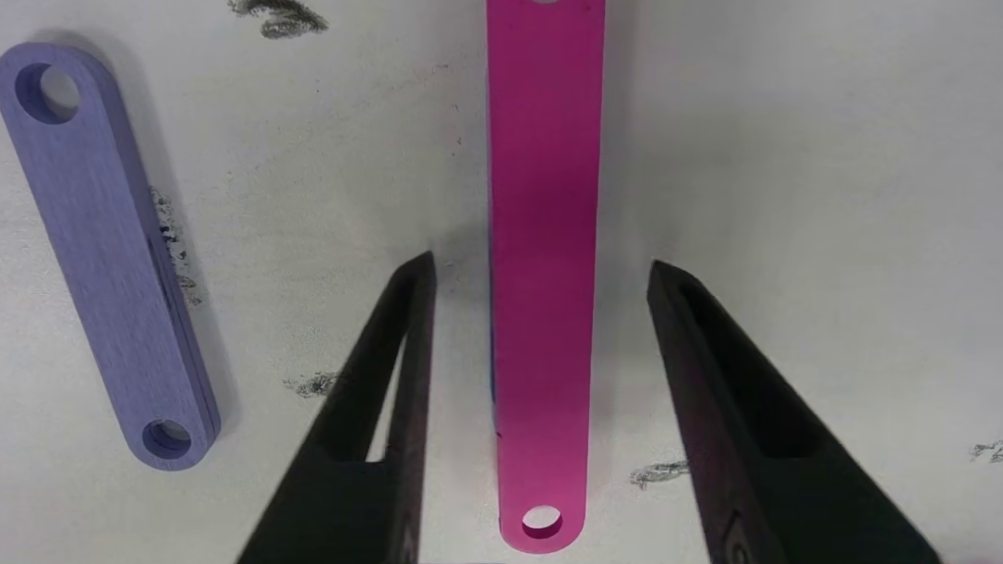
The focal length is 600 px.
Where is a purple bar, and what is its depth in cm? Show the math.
Pixel: (101, 247)
Edges: (40, 42), (199, 461)
Apparent span = √((199 - 40)² + (461 - 42)²) = 448 px
True span ≈ 8.6 cm
Distance from the camera = focal length · true span / apparent span = 600 · 8.6 / 448 = 11.5 cm
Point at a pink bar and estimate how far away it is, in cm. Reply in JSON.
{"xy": [545, 247], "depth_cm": 11.2}
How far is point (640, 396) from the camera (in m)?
0.142
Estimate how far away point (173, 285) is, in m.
0.123
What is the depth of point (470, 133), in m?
0.120
